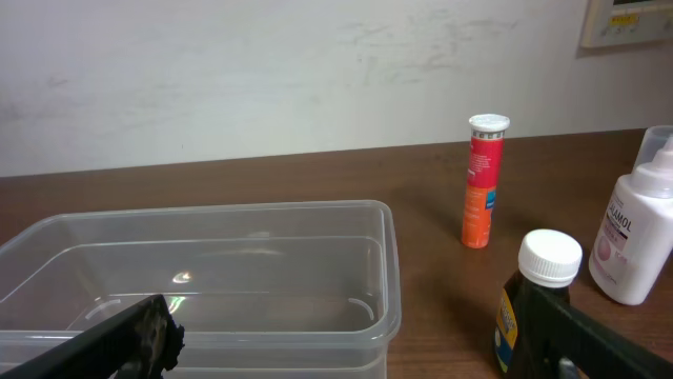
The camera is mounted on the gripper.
The off-center distance of the white lotion bottle from the gripper centerline is 23 centimetres right.
Measured along the approach axis, the fingertips are short of the white lotion bottle by 15 centimetres.
The white round cap near 550,252 sits 15 centimetres from the gripper's fingertips.
